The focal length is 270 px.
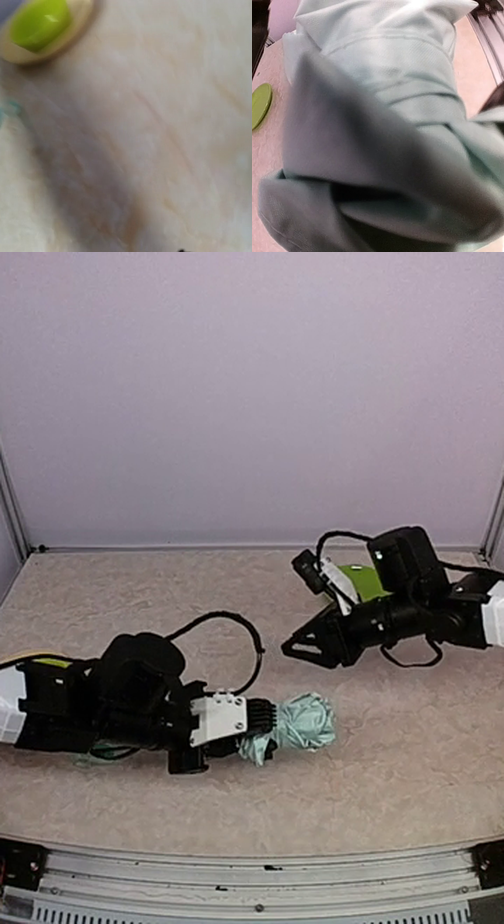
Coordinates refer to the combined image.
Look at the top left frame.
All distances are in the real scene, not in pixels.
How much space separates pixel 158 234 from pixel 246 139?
0.130 m

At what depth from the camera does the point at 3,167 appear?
36.6 centimetres

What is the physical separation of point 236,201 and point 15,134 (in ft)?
1.028

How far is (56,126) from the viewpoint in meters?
0.362

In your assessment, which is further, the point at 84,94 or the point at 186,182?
the point at 84,94

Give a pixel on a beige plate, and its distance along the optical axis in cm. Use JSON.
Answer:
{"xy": [18, 55], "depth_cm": 46.0}

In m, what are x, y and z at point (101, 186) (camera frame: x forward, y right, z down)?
(0.299, -0.028, 0.068)

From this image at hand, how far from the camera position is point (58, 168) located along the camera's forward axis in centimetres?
33.0

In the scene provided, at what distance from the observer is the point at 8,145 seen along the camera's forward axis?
0.382m

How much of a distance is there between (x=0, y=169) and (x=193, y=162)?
0.891 feet

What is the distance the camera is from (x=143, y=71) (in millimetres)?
348

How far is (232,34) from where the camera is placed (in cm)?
32.1

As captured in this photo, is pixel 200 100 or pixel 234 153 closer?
pixel 234 153

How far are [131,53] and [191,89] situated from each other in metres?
0.110

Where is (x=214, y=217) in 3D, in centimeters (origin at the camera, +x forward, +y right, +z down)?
(24.0, 8.4, 8.7)

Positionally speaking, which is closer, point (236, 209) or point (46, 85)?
point (236, 209)

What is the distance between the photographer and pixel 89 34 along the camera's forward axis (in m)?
0.425

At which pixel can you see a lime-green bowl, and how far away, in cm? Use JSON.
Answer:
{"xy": [42, 22], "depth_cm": 45.2}

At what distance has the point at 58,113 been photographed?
14.63 inches
